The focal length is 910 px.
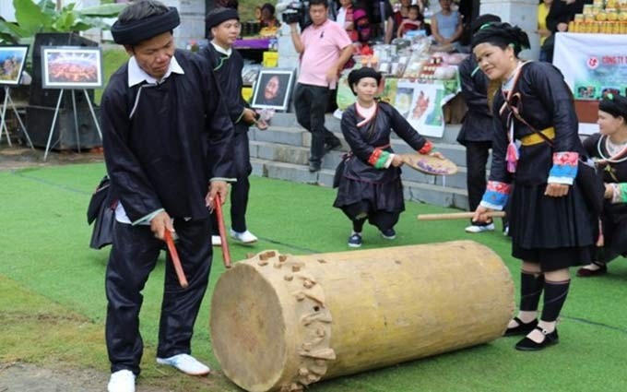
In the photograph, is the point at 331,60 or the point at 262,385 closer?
the point at 262,385

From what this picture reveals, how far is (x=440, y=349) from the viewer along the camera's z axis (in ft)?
14.9

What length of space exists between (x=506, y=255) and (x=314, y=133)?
417cm

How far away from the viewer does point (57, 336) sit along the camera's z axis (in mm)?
5016

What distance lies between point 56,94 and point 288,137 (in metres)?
3.76

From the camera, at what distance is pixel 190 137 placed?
13.6 ft

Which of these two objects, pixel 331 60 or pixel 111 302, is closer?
pixel 111 302

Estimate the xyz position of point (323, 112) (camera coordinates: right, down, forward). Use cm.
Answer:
(12, -101, 1089)

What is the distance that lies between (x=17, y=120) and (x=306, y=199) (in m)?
6.16

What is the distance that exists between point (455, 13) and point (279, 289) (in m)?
9.09

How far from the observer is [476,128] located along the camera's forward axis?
8.43 m

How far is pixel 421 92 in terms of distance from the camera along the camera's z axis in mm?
10867

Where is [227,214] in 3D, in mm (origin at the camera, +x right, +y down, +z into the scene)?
(-851, 182, 8961)

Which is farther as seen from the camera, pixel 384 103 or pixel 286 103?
pixel 286 103

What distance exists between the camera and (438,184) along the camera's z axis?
9.92m

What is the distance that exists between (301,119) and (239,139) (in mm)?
4000

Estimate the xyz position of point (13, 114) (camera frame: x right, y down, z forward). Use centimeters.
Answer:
(-474, -128, 1434)

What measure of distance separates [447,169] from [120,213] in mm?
3411

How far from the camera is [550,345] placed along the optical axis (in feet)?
16.2

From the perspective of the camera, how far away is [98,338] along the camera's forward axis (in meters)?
4.99

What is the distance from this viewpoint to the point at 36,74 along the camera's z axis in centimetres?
1377

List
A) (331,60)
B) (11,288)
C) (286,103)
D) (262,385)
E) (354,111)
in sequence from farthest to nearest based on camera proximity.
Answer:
(286,103)
(331,60)
(354,111)
(11,288)
(262,385)

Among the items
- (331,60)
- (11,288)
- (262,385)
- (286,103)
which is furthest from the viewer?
(286,103)
